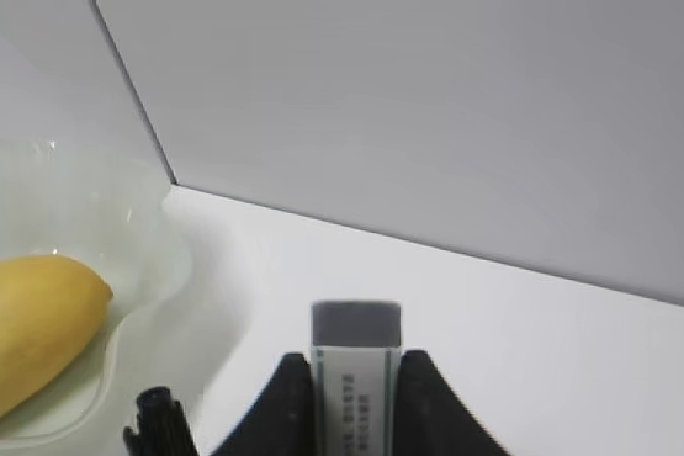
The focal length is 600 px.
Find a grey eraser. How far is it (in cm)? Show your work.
Pixel: (343, 323)
Endpoints: (312, 324), (399, 324)
Size in pixels = 399 − 312 = 87 px
True size ≈ 1.5 cm
Depth = focal length × true size / size in pixels = 600 × 1.5 / 87 = 10.3 cm
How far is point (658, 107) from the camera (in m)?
0.217
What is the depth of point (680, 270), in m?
0.265
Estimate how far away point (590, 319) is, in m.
0.278
